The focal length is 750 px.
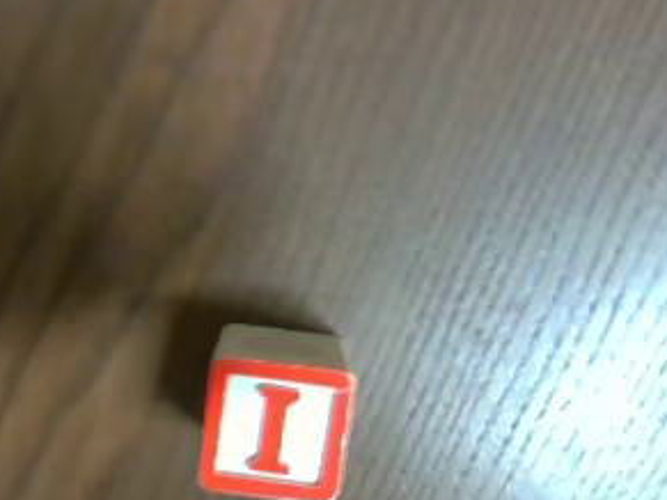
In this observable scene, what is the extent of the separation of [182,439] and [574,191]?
11.4 cm

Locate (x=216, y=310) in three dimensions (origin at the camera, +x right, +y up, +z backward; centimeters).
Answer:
(-2.9, -1.5, -18.2)

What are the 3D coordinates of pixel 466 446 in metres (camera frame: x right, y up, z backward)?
(0.033, -0.050, -0.191)

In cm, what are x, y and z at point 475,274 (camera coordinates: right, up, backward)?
(3.4, -0.6, -18.6)

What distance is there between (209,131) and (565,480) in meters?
0.126

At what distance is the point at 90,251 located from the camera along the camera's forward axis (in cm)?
17.8

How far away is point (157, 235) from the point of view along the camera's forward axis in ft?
0.587

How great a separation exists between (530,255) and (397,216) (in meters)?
0.034

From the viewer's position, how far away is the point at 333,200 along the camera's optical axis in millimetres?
181

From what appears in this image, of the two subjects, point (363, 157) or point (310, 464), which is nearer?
point (310, 464)

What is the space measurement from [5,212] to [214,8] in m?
0.070

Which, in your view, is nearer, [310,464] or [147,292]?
[310,464]

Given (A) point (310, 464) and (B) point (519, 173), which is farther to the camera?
(B) point (519, 173)

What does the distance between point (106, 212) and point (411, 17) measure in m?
0.085

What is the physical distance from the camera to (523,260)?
18.6cm

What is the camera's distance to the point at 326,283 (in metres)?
0.183

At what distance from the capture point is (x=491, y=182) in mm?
183

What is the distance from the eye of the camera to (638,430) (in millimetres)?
194

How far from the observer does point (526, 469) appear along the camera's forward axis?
19.3cm

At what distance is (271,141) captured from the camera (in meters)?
0.178

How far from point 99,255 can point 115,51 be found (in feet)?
0.159
